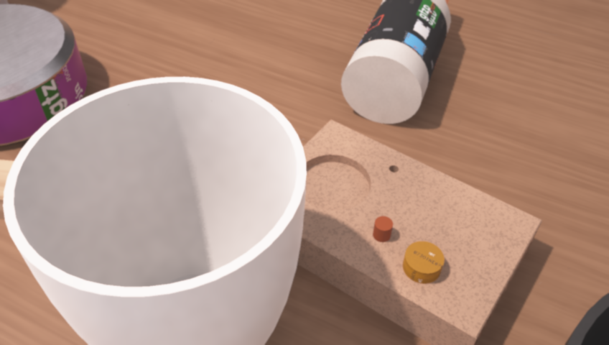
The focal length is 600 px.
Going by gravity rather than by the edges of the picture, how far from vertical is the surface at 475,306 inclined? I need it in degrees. Approx. 90 degrees
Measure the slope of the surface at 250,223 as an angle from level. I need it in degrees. Approx. 78 degrees
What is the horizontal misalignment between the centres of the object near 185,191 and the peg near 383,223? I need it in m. Approx. 0.080 m
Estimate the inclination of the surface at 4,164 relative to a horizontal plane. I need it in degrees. Approx. 0 degrees
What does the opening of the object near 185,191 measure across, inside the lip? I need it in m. Approx. 0.078 m
